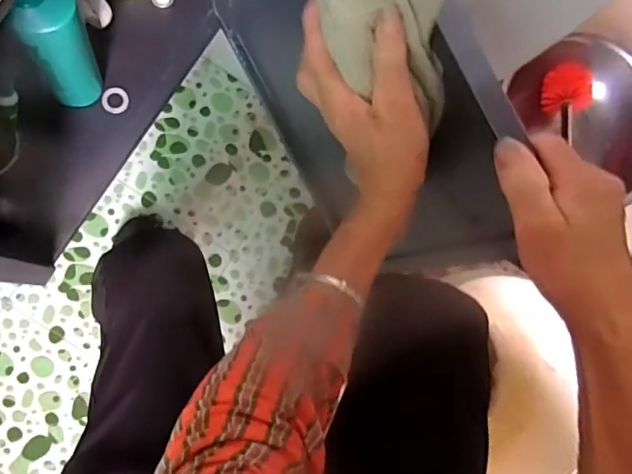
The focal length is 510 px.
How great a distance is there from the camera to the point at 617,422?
0.322m

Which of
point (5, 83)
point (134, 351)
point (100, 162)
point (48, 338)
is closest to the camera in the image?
point (134, 351)

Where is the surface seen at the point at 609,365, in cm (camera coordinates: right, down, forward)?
(16.9, 7.7, 32.2)

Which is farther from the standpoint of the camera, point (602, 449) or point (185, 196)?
point (185, 196)

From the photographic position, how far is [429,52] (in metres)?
0.360

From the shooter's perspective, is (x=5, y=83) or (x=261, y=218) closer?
(x=5, y=83)

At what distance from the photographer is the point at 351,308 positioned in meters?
0.365

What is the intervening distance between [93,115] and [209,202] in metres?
0.340

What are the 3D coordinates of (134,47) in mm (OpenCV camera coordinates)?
(-250, -257, 675)

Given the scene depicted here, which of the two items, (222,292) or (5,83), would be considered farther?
(222,292)

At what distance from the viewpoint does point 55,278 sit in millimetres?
875

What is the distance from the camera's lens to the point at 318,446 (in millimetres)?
337

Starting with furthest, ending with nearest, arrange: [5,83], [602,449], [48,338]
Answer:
[48,338], [5,83], [602,449]

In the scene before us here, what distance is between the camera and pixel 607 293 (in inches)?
12.66

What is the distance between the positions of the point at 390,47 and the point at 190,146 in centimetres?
69.0

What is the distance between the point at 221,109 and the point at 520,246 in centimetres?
76.7

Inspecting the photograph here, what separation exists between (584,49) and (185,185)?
0.795 meters

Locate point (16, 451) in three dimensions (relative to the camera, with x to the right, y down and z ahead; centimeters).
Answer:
(-53.3, 38.2, 81.7)

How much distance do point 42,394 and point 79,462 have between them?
53.5cm

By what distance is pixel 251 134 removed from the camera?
1.000 metres

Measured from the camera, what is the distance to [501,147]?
0.339 meters

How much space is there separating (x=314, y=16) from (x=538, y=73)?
34.80 inches

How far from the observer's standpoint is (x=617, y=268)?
32.9 cm
